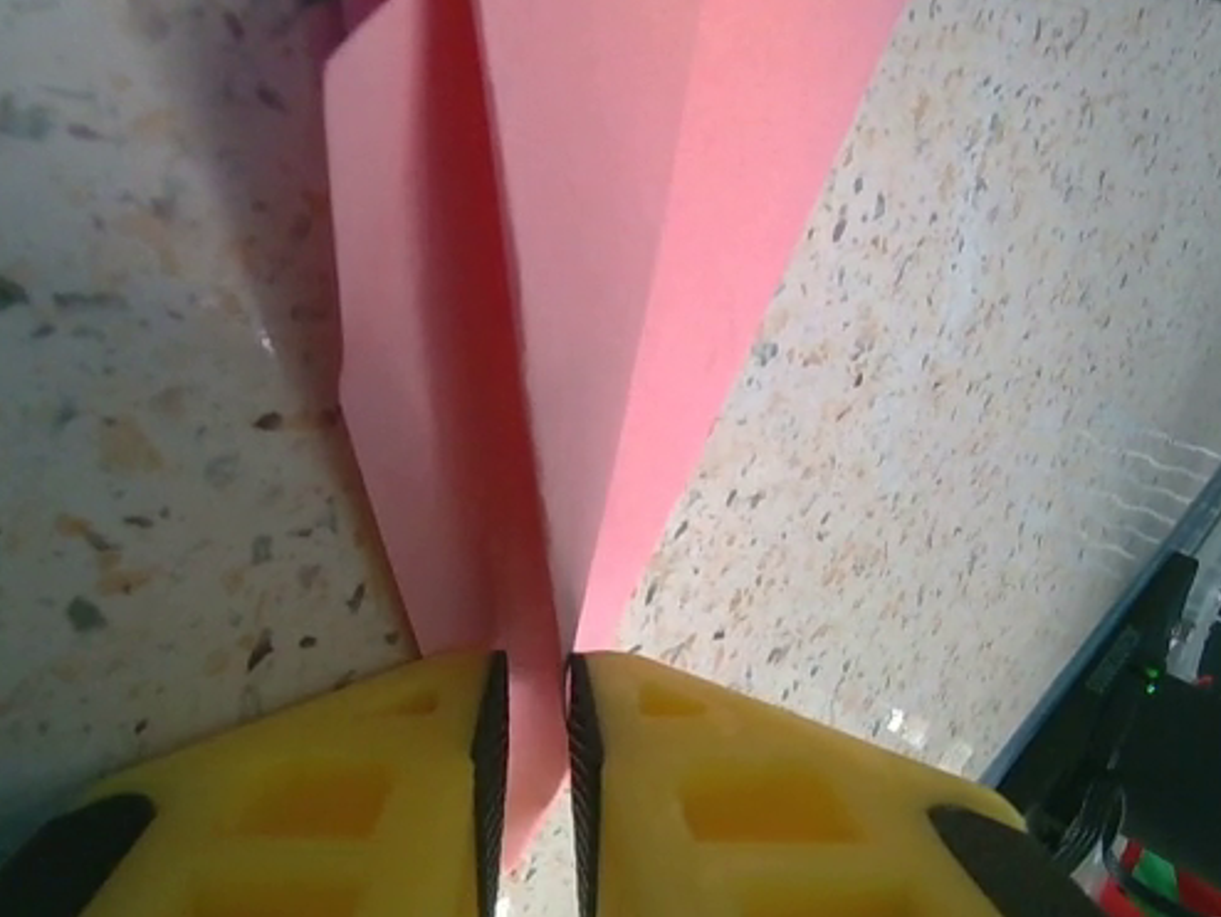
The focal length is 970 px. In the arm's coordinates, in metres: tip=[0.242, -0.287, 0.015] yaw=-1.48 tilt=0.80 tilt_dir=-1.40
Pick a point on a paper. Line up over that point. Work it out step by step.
Paper: at (594, 107)
Where the gripper would land: (518, 680)
Gap right in the image ≈ 0.010 m
Gap up in the image ≈ 0.054 m
Image right, in the arm's axes = (cos(yaw), sin(yaw)) = (cos(-1.48), sin(-1.48)) = (0.091, -0.996)
Image up, in the arm's axes = (-sin(yaw), cos(yaw)) = (0.996, 0.091)
Move = gap right × image right + gap up × image up = 0.010 × (0.091, -0.996) + 0.054 × (0.996, 0.091) = (0.055, -0.005) m
Target = tip + move = (0.242, -0.287) + (0.055, -0.005) = (0.297, -0.292) m
Length of the move = √(0.055² + (-0.005)²) = 0.055 m
Lined up before moving (within 0.02 m)? 0.055 ≥ 0.02, so no
